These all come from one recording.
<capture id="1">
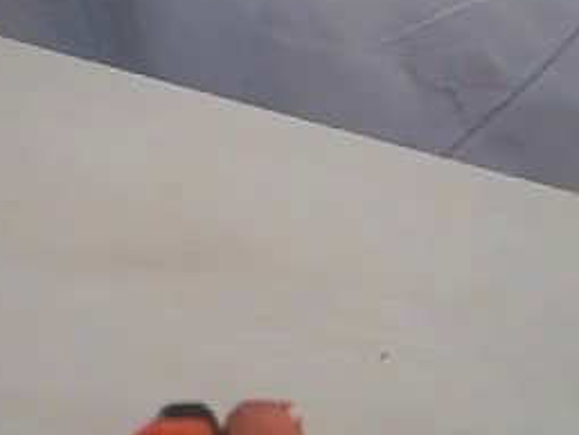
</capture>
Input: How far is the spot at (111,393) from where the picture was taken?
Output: 43.5 centimeters
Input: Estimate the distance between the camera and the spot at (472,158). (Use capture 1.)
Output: 87.6 centimeters
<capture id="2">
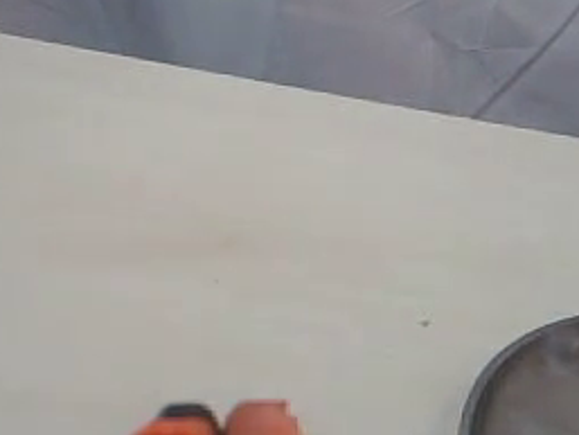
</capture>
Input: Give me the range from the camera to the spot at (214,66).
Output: 86.1 centimeters
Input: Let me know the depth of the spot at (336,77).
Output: 85.5 centimeters
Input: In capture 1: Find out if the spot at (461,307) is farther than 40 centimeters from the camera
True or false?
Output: True
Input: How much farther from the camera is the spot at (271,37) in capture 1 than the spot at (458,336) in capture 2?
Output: 33.8 centimeters
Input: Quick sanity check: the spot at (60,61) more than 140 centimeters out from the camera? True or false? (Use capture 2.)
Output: False
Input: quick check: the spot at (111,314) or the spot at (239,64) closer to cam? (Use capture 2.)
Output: The spot at (111,314)
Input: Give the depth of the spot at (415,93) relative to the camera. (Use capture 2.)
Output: 85.9 centimeters
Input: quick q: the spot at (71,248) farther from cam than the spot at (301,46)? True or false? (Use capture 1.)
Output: False
